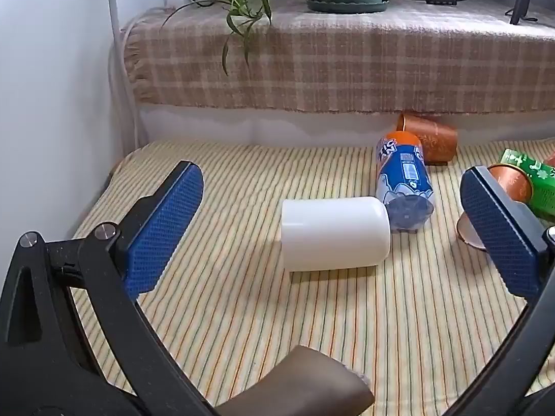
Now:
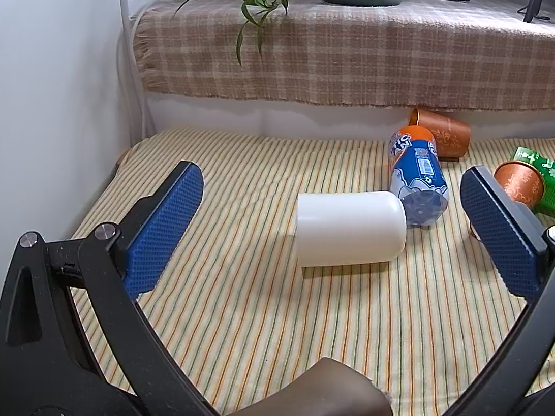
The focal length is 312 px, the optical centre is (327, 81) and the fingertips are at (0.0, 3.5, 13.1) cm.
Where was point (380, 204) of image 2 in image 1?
[364, 210]
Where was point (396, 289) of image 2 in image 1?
[383, 293]
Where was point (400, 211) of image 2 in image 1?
[384, 216]
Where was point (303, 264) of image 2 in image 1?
[291, 269]
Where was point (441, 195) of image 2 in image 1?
[427, 200]
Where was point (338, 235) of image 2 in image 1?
[323, 241]
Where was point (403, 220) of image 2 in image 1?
[387, 225]
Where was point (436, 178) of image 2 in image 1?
[421, 182]
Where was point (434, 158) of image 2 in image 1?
[420, 163]
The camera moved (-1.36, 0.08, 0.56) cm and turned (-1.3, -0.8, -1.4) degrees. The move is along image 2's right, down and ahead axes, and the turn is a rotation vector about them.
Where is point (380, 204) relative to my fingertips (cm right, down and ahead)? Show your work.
In image 1: (364, 210)
Lens distortion: too large to triangulate
Depth: about 26.9 cm
Right of the camera: about 4.9 cm
Down from the camera: about 11.4 cm
Offset = (right, down, depth) - fingertips = (4.9, 11.4, 26.9) - (0.0, 3.5, 13.1) = (4.9, 7.9, 13.8) cm
Would closing now pinch that exact spot? no
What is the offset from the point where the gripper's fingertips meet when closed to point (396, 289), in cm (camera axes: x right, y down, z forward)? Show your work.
In image 1: (383, 293)
Lens distortion: too large to triangulate
Depth: about 24.8 cm
Right of the camera: about 6.7 cm
Down from the camera: about 20.1 cm
Offset = (right, down, depth) - fingertips = (6.7, 20.1, 24.8) - (0.0, 3.5, 13.1) = (6.7, 16.6, 11.7) cm
Would closing now pinch that exact spot? no
